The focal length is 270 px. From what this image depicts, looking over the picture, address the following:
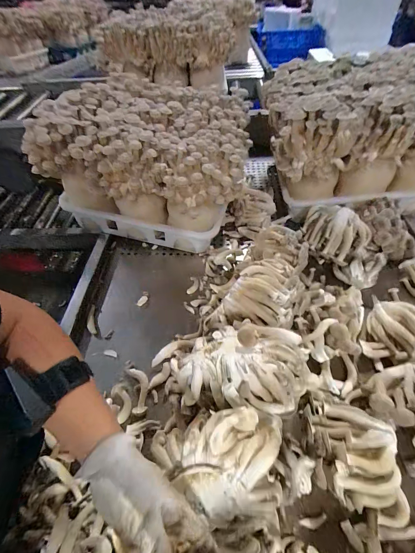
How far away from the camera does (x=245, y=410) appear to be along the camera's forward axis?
352mm

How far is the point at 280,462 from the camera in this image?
0.414m

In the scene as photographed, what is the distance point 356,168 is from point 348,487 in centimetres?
69.0

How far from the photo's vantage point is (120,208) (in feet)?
2.332

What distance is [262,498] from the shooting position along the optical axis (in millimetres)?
314

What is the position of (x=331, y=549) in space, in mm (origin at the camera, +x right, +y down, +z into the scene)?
(171, 378, 374)

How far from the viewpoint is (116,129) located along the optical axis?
58.5 cm

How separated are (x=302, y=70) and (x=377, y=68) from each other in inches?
7.74

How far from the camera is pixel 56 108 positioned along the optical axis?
61.0 cm

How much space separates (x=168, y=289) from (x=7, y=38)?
96.99 inches

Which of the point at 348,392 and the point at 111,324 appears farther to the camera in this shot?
the point at 111,324

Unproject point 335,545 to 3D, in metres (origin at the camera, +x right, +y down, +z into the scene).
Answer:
(0.178, 0.374, 0.377)

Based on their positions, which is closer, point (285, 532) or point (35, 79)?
point (285, 532)

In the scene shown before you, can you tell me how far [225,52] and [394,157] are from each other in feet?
2.524

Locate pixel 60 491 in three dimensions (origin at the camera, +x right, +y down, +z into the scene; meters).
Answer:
(-0.223, 0.325, 0.410)

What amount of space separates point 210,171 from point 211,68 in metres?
0.779

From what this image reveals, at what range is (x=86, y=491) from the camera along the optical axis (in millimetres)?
406

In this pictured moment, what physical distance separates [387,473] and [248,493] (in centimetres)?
19.2

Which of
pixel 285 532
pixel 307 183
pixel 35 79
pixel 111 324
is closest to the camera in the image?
pixel 285 532

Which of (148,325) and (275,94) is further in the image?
(275,94)

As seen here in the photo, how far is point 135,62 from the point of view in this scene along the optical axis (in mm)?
1057

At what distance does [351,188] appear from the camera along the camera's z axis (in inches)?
29.38

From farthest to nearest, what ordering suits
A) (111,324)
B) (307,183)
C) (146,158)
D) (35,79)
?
(35,79), (307,183), (111,324), (146,158)
